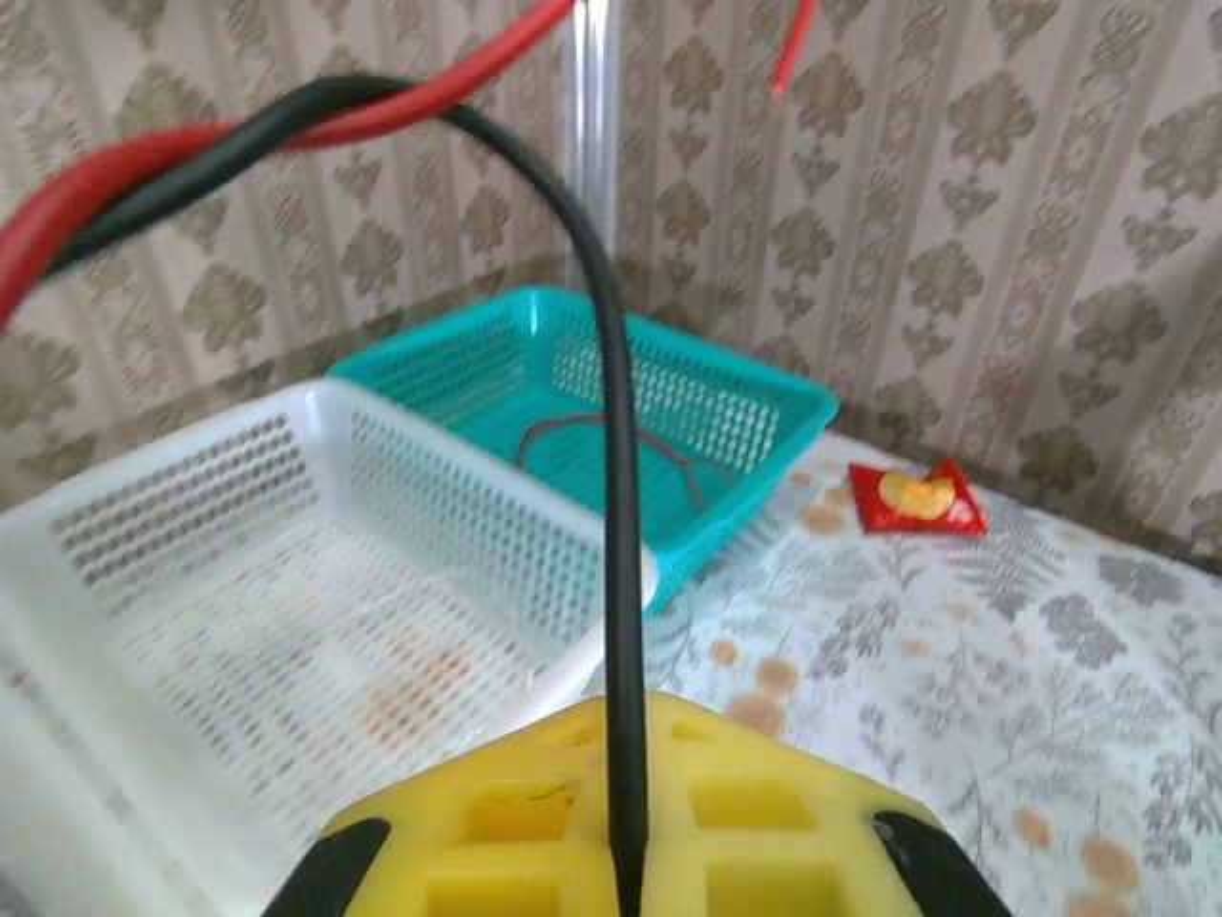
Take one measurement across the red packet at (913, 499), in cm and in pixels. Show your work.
True span: about 9.5 cm
Endpoints: (857, 504), (973, 495)
Span in the image = sqrt((973 - 857)^2 + (504 - 495)^2) = 116 px
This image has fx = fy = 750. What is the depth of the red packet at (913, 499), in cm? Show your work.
Depth = focal length * true span / span in the image = 750 * 9.5 / 116 = 61.4 cm
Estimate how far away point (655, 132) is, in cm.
77.8
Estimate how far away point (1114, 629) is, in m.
0.541
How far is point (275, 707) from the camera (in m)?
0.458
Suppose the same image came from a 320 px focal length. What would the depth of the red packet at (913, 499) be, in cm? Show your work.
Depth = focal length * true span / span in the image = 320 * 9.5 / 116 = 26.2 cm
